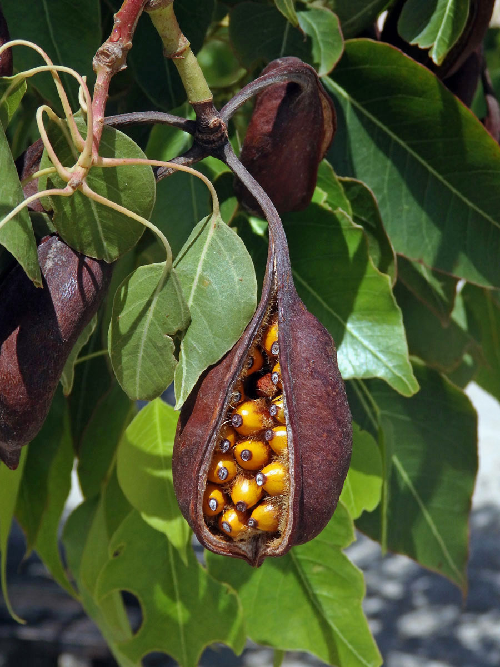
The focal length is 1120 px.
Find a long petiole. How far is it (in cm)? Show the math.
Pixel: (166, 164)
Endpoints: (96, 158), (214, 187)
Span in the image = √((214 − 96)² + (187 − 158)²) = 122 px
True span ≈ 2.5 cm
Depth = focal length × true span / span in the image = 1120 × 2.5 / 122 = 23.0 cm
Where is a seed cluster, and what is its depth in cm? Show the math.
Pixel: (250, 449)
Endpoints: (239, 537), (274, 313)
Span in the image = √((274 − 239)² + (537 − 313)²) = 227 px
True span ≈ 5.0 cm
Depth = focal length × true span / span in the image = 1120 × 5.0 / 227 = 24.7 cm
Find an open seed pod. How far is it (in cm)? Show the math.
Pixel: (255, 424)
Endpoints: (245, 558), (279, 218)
Span in the image = √((279 − 245)² + (558 − 218)²) = 342 px
True span ≈ 7.2 cm
Depth = focal length × true span / span in the image = 1120 × 7.2 / 342 = 23.6 cm
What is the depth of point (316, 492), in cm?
23.0
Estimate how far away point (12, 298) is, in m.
0.237
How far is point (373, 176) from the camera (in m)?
0.340
